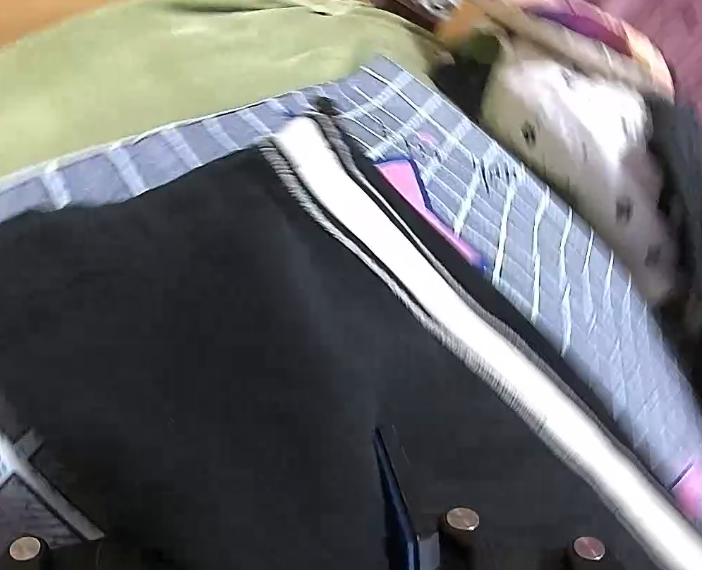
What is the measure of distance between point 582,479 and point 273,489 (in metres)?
0.191

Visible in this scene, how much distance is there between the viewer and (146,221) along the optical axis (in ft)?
0.458

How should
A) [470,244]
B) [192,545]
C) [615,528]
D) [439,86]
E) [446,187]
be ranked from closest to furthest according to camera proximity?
[192,545]
[615,528]
[470,244]
[446,187]
[439,86]

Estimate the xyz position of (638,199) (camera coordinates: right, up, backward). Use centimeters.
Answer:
(39.8, 12.7, -49.8)

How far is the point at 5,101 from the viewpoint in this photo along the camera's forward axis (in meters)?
0.160

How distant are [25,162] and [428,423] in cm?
20.9

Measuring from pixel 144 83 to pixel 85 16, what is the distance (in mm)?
101

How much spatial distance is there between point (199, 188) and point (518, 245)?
312 millimetres

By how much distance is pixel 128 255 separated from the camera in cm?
12.7

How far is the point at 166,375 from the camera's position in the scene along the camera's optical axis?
0.362 feet

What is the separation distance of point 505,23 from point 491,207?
0.432 meters

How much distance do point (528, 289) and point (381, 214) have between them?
0.177 m

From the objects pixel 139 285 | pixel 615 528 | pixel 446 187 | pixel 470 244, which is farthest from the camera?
pixel 446 187

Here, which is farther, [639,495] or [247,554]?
[639,495]

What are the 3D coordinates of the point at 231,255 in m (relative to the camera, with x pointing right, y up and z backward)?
(-0.040, 0.010, -0.144)

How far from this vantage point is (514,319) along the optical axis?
246 millimetres

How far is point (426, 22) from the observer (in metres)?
1.421

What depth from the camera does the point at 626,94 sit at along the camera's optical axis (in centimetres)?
54.5

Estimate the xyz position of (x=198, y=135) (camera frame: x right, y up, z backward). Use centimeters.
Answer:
(-8.4, 8.7, -22.6)

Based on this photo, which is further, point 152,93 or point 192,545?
point 152,93

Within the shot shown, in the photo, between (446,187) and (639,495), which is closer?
(639,495)

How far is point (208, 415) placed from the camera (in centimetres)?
10.9

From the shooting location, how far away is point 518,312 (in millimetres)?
252
